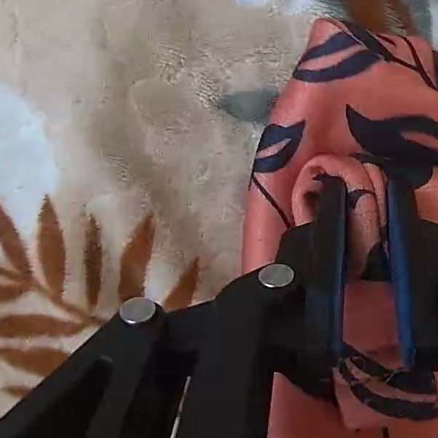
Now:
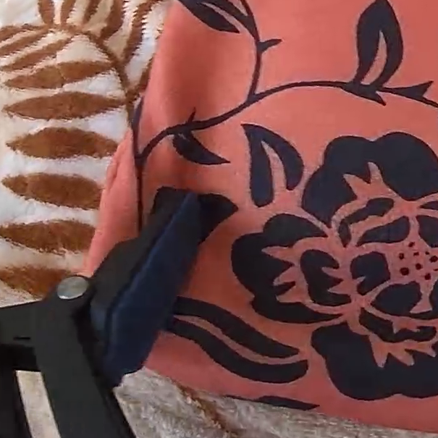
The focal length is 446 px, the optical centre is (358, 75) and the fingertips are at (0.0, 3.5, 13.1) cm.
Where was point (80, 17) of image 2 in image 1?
[82, 294]
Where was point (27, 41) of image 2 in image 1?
out of view
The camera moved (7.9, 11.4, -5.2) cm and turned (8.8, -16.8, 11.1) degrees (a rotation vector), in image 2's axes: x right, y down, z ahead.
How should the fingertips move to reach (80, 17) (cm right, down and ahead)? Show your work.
Same point in image 1: (82, 294)
Lens distortion: too large to triangulate
Estimated depth: about 16.0 cm
Right of the camera: about -11.7 cm
Down from the camera: about -2.4 cm
Offset = (right, down, depth) - fingertips = (-11.7, -2.4, 16.0) - (0.0, 3.5, 13.1) = (-11.7, -5.9, 2.9) cm
Is that point where the fingertips would close? no
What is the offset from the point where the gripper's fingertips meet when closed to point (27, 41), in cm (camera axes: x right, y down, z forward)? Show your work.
Same point in image 1: out of view, so can't triangulate
Estimated depth: about 15.5 cm
Right of the camera: about -14.5 cm
Down from the camera: about -1.5 cm
Offset = (right, down, depth) - fingertips = (-14.5, -1.5, 15.5) - (0.0, 3.5, 13.1) = (-14.5, -5.0, 2.4) cm
Is that point where the fingertips would close? no
